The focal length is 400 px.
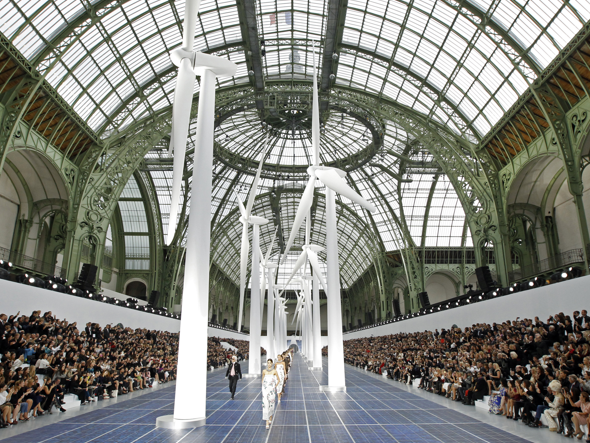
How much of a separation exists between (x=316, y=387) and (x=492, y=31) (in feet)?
104

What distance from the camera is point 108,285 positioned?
201ft

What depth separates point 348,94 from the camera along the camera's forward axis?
4456 cm

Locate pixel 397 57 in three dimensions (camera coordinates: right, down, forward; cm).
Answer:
(1099, -1757, 4251)

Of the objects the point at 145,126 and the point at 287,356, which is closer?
the point at 287,356

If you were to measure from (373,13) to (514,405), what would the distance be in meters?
35.7

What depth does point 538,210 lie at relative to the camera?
145ft

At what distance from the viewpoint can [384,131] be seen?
48020 mm

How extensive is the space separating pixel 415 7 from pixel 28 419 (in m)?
39.4

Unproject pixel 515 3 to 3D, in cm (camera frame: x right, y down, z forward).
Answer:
(1649, -1625, 2950)

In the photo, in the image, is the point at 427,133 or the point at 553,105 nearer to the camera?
the point at 553,105

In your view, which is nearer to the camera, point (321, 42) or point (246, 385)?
point (246, 385)

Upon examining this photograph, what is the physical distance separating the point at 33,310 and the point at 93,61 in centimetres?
2260

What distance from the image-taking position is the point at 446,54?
38.5 m

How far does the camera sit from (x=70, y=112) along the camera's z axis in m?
36.2

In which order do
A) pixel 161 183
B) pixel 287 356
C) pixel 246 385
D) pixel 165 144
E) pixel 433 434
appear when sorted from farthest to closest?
pixel 161 183 > pixel 165 144 > pixel 287 356 > pixel 246 385 > pixel 433 434

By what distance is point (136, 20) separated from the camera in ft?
117

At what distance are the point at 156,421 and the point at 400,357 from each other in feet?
80.8

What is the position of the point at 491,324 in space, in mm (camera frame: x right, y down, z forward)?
(14875, 7779, 29658)

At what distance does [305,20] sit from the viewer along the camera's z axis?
137ft

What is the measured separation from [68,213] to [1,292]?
1636 cm

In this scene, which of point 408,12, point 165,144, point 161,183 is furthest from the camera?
point 161,183

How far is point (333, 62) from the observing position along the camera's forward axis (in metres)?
42.4
